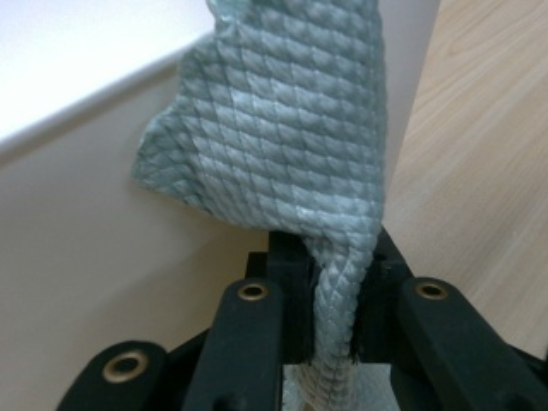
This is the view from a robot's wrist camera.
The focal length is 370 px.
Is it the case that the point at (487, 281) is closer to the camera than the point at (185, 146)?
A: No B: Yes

A

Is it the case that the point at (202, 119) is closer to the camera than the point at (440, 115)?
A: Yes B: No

A

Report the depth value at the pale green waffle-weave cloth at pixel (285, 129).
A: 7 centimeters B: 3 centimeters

A

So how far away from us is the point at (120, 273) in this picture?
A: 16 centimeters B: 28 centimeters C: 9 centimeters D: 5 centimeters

C

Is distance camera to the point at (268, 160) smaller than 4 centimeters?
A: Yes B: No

B

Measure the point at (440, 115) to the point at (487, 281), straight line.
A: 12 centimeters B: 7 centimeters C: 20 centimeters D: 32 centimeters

A

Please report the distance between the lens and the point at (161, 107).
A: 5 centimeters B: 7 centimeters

B

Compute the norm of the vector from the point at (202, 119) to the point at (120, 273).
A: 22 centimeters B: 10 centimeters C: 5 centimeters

C

